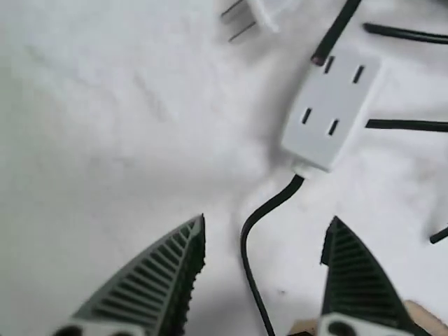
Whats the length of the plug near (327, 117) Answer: 50 mm.
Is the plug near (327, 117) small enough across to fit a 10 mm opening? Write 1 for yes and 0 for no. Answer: 0
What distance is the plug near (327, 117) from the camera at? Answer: 133 mm.
